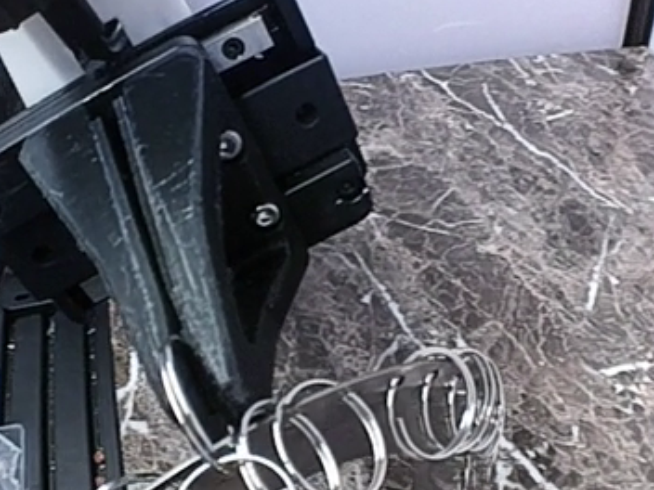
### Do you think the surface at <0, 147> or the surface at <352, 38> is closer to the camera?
the surface at <0, 147>

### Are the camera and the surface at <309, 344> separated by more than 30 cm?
yes

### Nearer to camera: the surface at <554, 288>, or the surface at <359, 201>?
the surface at <359, 201>

